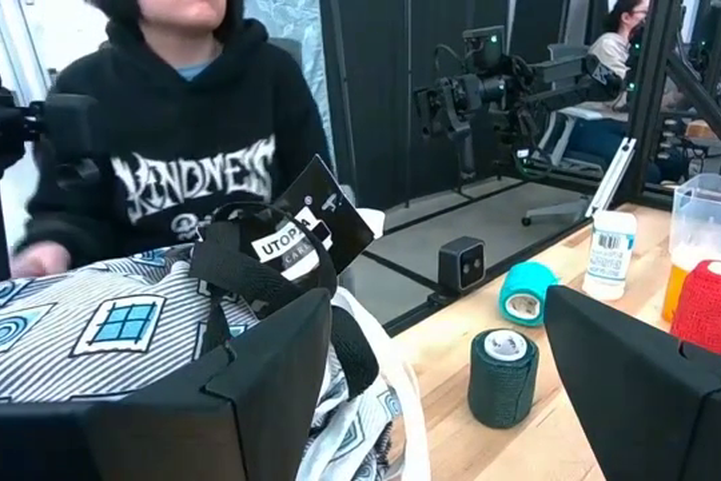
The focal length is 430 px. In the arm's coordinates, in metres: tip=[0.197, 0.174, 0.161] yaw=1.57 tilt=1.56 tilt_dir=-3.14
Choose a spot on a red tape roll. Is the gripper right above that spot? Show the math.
Red tape roll: pixel (718, 295)
Where the gripper would land: below the picture
Offset right in the picture ~ 0.182 m
Offset up in the picture ~ 0.146 m
Picture right, in the arm's axes = (cos(yaw), sin(yaw)) = (cos(1.57), sin(1.57)) = (0.001, 1.000)
Picture up, in the arm's axes = (-sin(yaw), cos(yaw)) = (-1.000, 0.001)
Move = offset right * picture right + offset up * picture up = 0.182 * (0.001, 1.000) + 0.146 * (-1.000, 0.001) = (-0.146, 0.182) m
New position = tip + move = (0.197, 0.174) + (-0.146, 0.182) = (0.051, 0.356) m
Distance to move = sqrt((-0.146)**2 + 0.182**2) = 0.233 m
Lined up (within 0.02 m)? 0.233 >= 0.02, so no
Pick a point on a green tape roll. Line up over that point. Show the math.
Green tape roll: pixel (505, 353)
Where the gripper would land: below the picture
Offset right in the picture ~ 0.048 m
Offset up in the picture ~ 0.147 m
Picture right, in the arm's axes = (cos(yaw), sin(yaw)) = (cos(1.57), sin(1.57)) = (0.001, 1.000)
Picture up, in the arm's axes = (-sin(yaw), cos(yaw)) = (-1.000, 0.001)
Move = offset right * picture right + offset up * picture up = 0.048 * (0.001, 1.000) + 0.147 * (-1.000, 0.001) = (-0.147, 0.048) m
New position = tip + move = (0.197, 0.174) + (-0.147, 0.048) = (0.050, 0.222) m
Distance to move = sqrt((-0.147)**2 + 0.048**2) = 0.155 m
Lined up already (within 0.02 m)? 0.155 >= 0.02, so no
